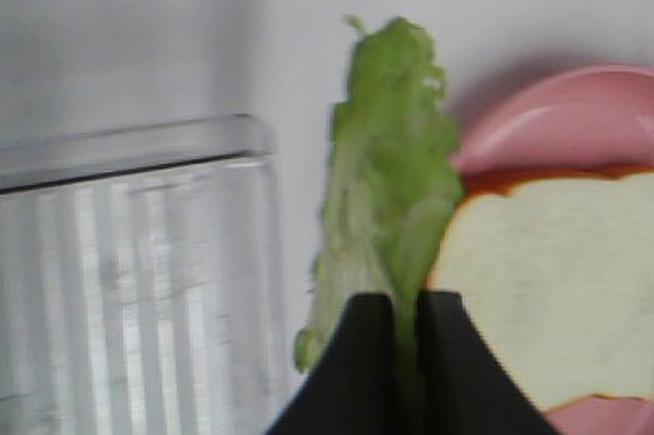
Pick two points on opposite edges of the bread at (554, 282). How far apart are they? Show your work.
True size ≈ 10.0 cm
Endpoints: (554, 171), (554, 406)
Size in pixels = 406 − 171 = 235 px
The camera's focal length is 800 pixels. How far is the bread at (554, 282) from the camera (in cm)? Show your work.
Distance = focal length × true size / size in pixels = 800 × 10.0 / 235 = 34.0 cm
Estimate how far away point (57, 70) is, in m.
0.264
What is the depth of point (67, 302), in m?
0.268
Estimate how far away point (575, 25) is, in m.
0.369
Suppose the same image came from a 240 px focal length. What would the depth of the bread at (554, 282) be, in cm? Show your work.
Distance = focal length × true size / size in pixels = 240 × 10.0 / 235 = 10.2 cm
